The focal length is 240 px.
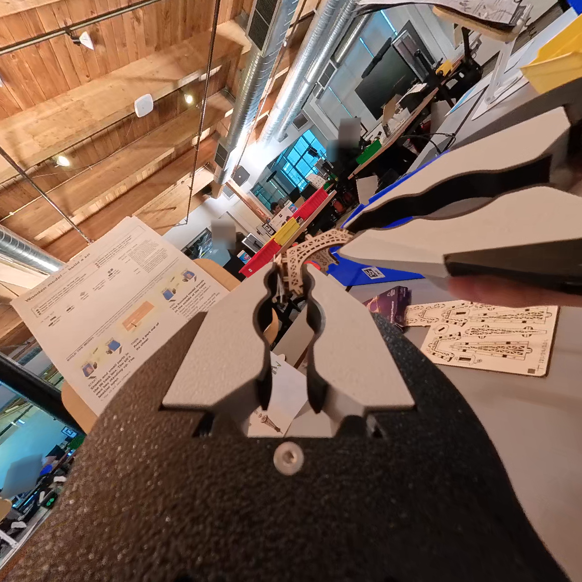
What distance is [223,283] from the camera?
18.70 inches

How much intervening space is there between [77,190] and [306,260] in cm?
479.5

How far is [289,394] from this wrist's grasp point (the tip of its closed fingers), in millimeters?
263

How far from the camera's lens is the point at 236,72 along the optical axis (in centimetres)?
444.3

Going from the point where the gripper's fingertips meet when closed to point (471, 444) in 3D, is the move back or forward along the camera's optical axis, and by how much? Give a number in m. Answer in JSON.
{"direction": "back", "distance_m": 0.096}

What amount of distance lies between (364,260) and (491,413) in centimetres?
17.2

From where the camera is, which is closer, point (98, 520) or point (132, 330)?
point (98, 520)

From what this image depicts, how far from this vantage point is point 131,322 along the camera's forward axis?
44.6cm

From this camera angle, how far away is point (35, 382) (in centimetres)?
60.5

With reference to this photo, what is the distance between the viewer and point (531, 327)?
214 mm

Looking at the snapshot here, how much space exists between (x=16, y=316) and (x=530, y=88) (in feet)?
19.981

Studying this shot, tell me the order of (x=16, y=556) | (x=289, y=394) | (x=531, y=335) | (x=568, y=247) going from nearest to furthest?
(x=568, y=247)
(x=531, y=335)
(x=289, y=394)
(x=16, y=556)

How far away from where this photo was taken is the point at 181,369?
0.073 metres

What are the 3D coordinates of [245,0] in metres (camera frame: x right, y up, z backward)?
(-0.653, 4.182, -3.518)

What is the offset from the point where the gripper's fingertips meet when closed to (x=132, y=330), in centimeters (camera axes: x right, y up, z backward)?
(-28.6, -8.6, -28.6)

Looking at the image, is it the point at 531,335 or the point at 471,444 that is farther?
the point at 531,335

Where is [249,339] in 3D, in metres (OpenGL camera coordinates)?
(-0.014, -0.017, -0.084)

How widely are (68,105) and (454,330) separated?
3977mm

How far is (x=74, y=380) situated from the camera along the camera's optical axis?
0.408m

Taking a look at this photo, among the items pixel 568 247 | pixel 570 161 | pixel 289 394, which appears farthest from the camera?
pixel 289 394

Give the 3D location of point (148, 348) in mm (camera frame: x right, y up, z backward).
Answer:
(-250, -101, -427)

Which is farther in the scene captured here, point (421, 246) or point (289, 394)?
point (289, 394)

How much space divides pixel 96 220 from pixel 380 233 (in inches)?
231.94

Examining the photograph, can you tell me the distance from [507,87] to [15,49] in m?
3.491

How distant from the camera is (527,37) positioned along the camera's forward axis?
10.708ft

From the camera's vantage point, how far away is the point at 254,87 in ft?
12.478

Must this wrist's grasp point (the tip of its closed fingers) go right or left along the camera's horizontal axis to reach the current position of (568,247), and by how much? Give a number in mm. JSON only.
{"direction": "right", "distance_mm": 87}
